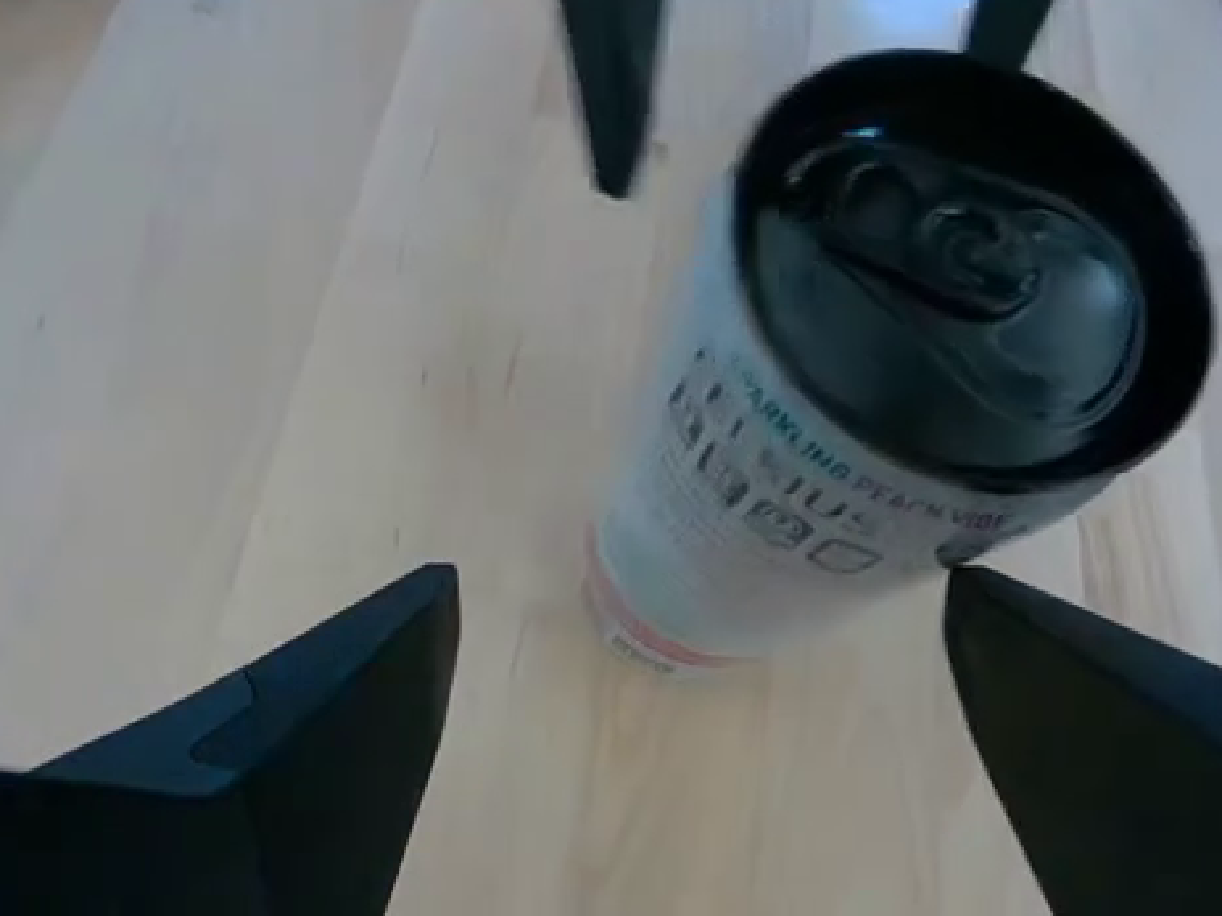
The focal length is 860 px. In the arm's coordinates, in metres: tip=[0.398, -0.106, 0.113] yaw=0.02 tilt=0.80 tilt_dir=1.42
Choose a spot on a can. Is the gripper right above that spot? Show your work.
Can: pixel (935, 357)
Spot straight below the gripper: (578, 724)
Error right in the image ≈ 0.019 m
Error up in the image ≈ 0.019 m
Image right, in the arm's axes = (cos(yaw), sin(yaw)) = (cos(0.02), sin(0.02)) = (1.000, 0.020)
Image up, in the arm's axes = (-sin(yaw), cos(yaw)) = (-0.020, 1.000)
Move = error right × image right + error up × image up = 0.019 × (1.000, 0.020) + 0.019 × (-0.020, 1.000) = (0.019, 0.019) m
Target = tip + move = (0.398, -0.106) + (0.019, 0.019) = (0.417, -0.087) m
Distance to move = √(0.019² + 0.019²) = 0.027 m
Lined up (within 0.02 m)? 0.027 ≥ 0.02, so no
